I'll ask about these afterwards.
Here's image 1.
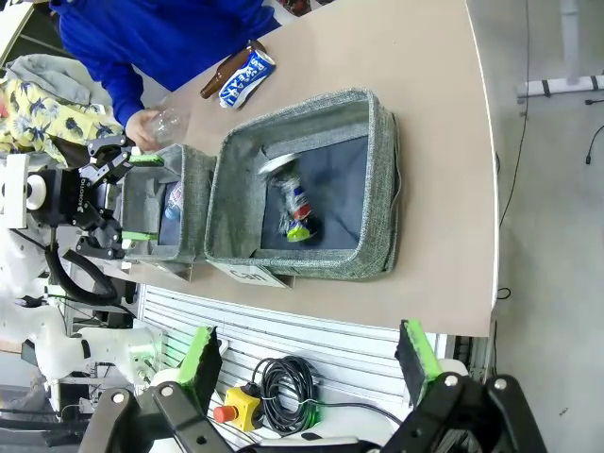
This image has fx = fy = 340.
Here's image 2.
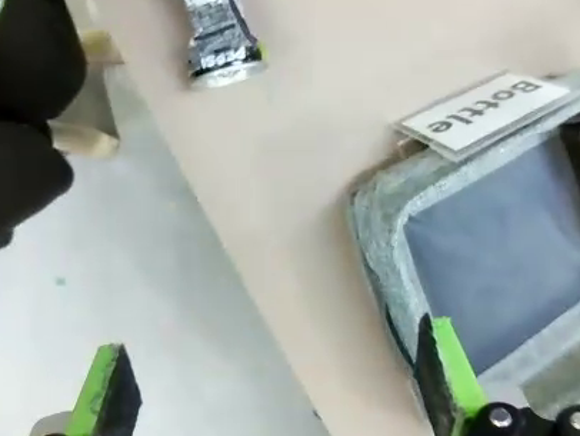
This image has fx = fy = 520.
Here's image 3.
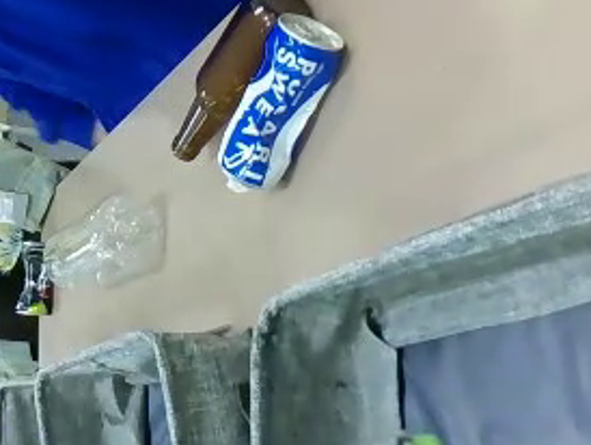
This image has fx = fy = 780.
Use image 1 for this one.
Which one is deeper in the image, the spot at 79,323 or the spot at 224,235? the spot at 79,323
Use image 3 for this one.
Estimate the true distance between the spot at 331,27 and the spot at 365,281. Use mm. 245 millimetres
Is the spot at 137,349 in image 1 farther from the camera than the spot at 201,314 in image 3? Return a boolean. true
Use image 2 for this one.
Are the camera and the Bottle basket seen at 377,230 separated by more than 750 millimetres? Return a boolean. false
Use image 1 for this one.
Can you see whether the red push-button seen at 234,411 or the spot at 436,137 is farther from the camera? the red push-button seen at 234,411
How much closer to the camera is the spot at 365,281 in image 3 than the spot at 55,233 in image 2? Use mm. 760 millimetres
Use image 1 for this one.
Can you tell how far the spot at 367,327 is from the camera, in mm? 563 millimetres
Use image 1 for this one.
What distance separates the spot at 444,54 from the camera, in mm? 408 millimetres
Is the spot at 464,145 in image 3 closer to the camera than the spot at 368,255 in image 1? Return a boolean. false
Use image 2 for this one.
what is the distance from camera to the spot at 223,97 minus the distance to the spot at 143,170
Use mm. -849 millimetres
